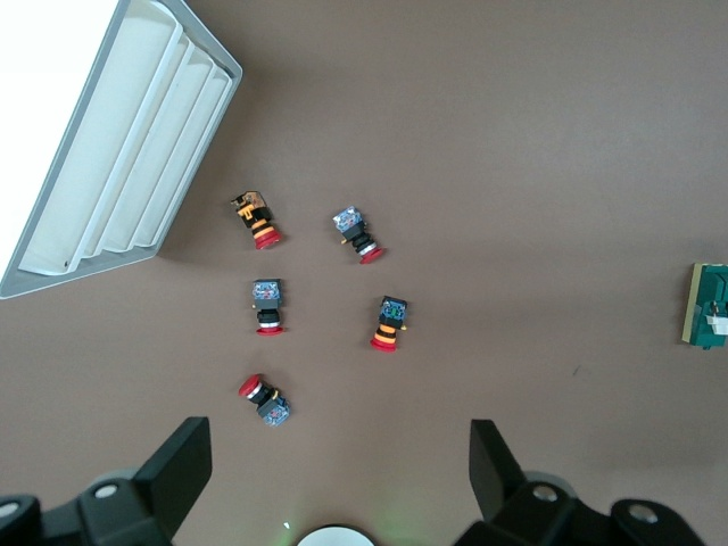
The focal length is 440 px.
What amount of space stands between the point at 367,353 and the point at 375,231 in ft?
0.60

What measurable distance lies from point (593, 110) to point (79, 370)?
0.84 metres

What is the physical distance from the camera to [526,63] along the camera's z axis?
1.951 ft

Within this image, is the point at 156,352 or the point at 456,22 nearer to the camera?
the point at 456,22

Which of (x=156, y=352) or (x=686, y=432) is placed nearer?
(x=156, y=352)

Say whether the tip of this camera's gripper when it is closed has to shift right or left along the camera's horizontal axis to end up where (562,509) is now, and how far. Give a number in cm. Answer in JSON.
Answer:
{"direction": "right", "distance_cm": 5.5}

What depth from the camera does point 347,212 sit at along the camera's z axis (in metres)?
0.60

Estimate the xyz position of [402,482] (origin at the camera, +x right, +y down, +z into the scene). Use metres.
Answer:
(0.055, 0.329, 0.704)

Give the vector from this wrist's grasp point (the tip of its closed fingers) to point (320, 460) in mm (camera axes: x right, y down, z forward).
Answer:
(-64, 225, 529)

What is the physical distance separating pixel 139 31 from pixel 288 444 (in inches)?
22.50

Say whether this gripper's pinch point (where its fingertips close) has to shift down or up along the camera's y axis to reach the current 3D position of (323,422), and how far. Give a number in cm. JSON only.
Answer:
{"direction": "down", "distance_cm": 16.2}

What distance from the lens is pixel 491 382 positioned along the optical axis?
67.7cm

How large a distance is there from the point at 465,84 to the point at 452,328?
13.54 inches

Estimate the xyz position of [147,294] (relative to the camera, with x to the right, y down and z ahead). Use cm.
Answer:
(-32.1, 2.4, 63.9)

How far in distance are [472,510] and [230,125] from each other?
27.50 inches

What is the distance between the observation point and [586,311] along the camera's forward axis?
0.66 m

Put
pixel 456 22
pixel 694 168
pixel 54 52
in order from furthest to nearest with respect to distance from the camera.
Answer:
pixel 694 168
pixel 456 22
pixel 54 52

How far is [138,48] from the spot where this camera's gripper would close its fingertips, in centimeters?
36.5

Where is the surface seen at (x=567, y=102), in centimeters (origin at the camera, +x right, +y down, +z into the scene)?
(27.6, -24.2, 60.5)

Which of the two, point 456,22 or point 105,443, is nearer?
point 456,22

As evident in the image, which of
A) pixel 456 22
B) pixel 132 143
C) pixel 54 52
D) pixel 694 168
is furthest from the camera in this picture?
pixel 694 168

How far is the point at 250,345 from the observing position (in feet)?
2.15

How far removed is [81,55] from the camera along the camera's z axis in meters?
0.32

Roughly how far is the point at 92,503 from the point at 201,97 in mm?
521

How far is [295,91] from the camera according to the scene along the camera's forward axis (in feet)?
1.95

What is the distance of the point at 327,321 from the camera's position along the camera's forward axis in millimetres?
653

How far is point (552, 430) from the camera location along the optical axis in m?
0.69
